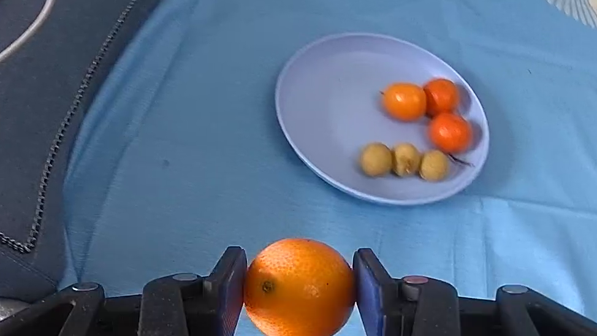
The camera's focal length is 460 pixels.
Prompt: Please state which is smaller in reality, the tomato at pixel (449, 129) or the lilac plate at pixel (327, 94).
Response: The tomato.

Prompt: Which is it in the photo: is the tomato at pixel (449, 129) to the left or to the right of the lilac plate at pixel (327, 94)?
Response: Right.

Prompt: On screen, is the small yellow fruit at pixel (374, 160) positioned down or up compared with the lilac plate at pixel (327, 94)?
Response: Down.

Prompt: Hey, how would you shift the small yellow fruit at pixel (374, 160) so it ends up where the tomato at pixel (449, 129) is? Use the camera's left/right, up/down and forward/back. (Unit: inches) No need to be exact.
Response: Right by 3 in / up by 1 in / forward by 1 in.

